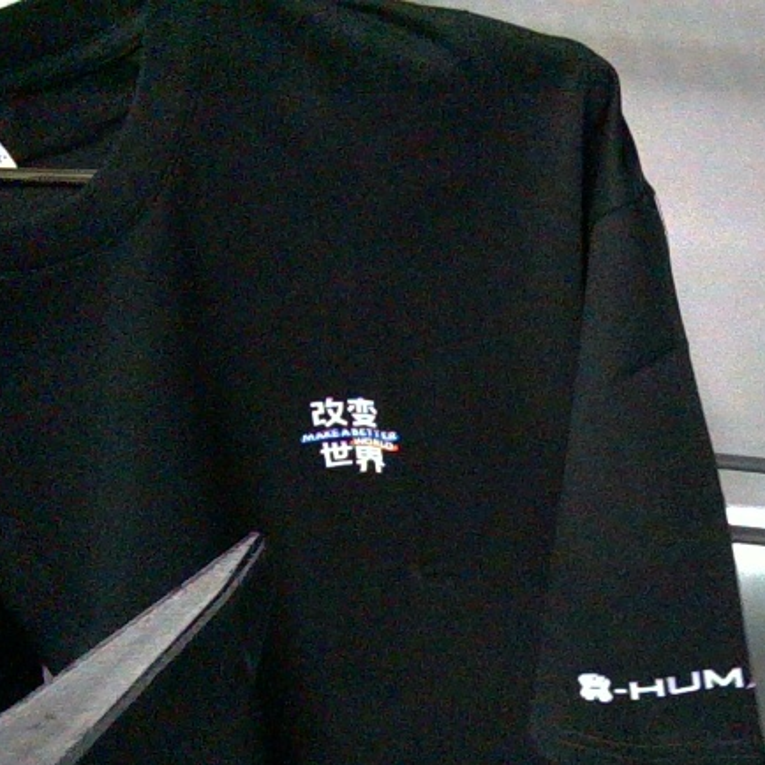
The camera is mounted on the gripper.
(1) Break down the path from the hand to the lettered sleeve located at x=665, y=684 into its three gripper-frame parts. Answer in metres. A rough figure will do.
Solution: Right 0.06 metres, down 0.15 metres, forward 0.10 metres.
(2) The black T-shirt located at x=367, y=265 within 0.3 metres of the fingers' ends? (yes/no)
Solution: Yes.
